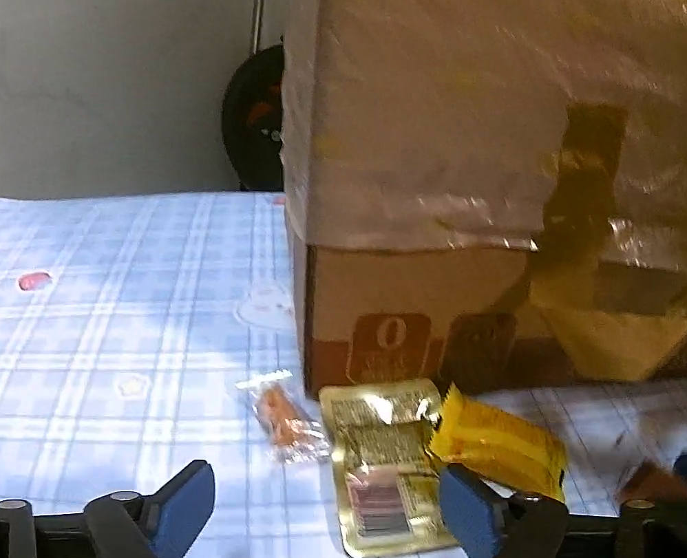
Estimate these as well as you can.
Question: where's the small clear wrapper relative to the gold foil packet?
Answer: It's on the cloth just left of the gold foil packet.

Question: does the spot at (286, 424) sit further than 400 mm away from the lens
Return a boolean.
Answer: false

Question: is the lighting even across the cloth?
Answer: No, the left side is bright while the area at lower right is shadowed.

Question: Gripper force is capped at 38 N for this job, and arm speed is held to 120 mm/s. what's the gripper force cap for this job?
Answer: The gripper force cap is 38 N.

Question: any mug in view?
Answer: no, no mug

